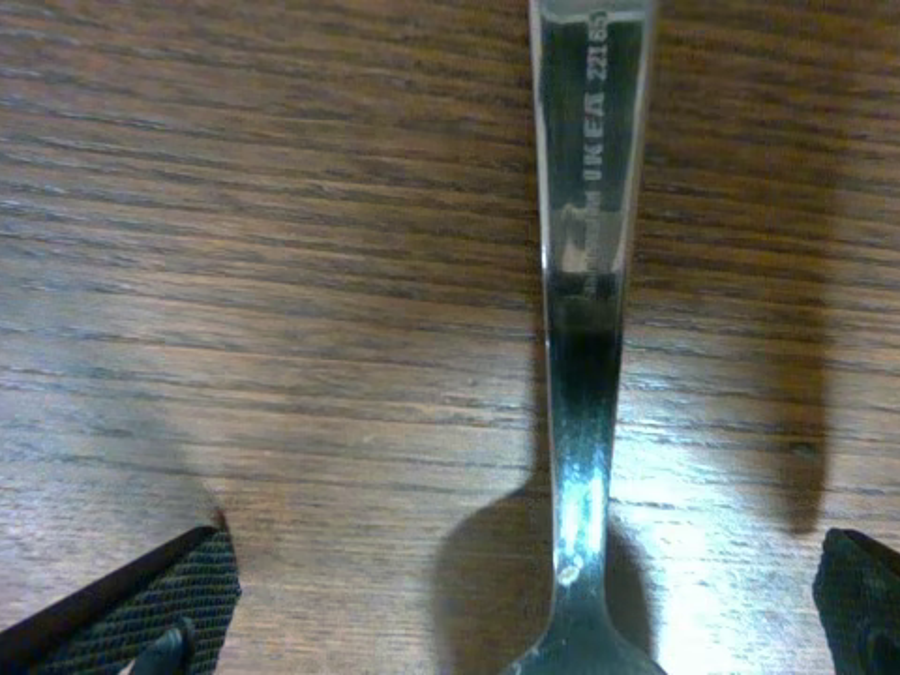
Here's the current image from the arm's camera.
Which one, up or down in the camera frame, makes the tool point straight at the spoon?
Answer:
Up.
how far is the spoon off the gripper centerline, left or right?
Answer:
Right 0.9 centimeters.
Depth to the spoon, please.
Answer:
6.8 centimeters.
